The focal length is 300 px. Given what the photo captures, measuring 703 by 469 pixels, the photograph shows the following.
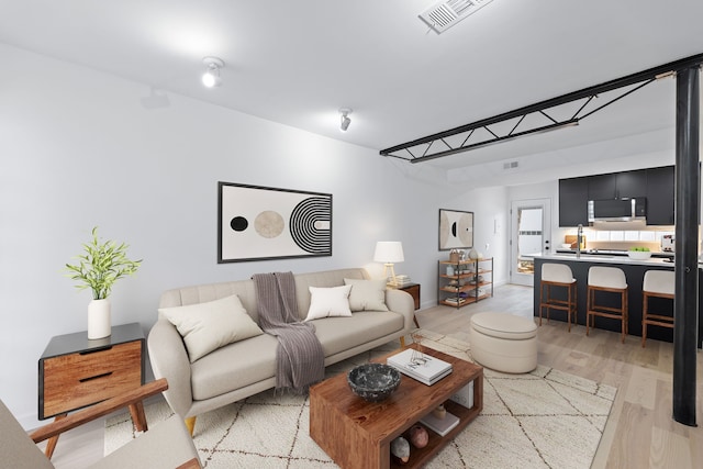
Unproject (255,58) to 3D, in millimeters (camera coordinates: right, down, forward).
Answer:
(-713, -1304, 2203)

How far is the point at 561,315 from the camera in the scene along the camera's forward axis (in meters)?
4.46

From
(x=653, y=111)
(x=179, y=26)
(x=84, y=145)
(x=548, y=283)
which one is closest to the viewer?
(x=179, y=26)

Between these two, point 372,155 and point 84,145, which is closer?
point 84,145

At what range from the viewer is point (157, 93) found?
2662 mm

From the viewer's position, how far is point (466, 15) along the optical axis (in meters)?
1.73

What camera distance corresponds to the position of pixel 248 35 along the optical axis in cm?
195

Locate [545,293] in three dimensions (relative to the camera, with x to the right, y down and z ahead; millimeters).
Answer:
(3051, 934, 4672)

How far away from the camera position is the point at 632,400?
2402 mm

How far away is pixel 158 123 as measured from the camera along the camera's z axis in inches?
105

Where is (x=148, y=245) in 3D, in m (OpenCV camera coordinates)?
(-1.79, 0.10, 2.62)

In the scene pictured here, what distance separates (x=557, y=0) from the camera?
164 centimetres

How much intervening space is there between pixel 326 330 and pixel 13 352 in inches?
89.5

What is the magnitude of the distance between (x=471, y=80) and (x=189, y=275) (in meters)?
3.10

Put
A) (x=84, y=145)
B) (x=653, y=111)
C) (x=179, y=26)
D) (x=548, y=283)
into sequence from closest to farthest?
(x=179, y=26), (x=84, y=145), (x=653, y=111), (x=548, y=283)

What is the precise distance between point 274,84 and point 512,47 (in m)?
1.86

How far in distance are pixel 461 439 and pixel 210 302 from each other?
2152mm

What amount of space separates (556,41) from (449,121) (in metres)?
1.51

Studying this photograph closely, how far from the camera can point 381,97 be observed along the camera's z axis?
2842mm

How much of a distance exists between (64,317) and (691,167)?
4.72 meters

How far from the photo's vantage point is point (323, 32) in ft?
6.29

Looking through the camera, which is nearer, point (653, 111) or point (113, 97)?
point (113, 97)

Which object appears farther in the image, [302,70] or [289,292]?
[289,292]
